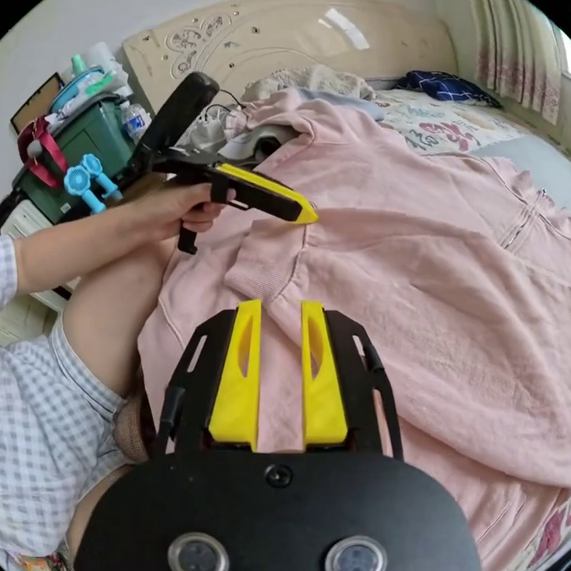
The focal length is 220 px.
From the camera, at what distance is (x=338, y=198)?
39.3 cm

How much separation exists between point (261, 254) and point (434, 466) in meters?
0.368

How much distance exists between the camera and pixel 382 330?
24.7 cm

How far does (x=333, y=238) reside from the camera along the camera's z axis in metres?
0.340

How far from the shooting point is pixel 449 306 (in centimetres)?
24.1

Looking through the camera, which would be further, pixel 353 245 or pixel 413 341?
pixel 353 245

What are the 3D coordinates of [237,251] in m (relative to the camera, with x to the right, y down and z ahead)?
(-0.084, -0.060, 0.375)

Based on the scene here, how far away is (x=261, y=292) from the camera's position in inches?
11.98

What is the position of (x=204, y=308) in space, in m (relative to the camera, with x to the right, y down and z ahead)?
(-0.127, 0.034, 0.326)

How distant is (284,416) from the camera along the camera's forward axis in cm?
22.1

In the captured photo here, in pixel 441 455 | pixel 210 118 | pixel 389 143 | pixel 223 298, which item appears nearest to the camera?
pixel 441 455

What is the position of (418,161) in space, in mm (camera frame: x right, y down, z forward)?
(303, -291, 410)

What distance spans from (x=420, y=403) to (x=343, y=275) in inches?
7.31

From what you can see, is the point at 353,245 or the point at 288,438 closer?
the point at 288,438

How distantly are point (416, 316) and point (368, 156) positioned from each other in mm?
387

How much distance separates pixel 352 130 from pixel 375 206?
0.906 ft

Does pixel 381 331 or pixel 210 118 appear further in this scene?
pixel 210 118

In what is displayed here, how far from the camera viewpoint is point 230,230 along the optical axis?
408mm

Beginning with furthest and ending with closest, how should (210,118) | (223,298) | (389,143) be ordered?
(210,118) > (389,143) > (223,298)

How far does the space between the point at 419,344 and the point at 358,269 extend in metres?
0.128

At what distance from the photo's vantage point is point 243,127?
766mm

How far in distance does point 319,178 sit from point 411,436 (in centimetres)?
46.3

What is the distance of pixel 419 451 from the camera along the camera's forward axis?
165 mm
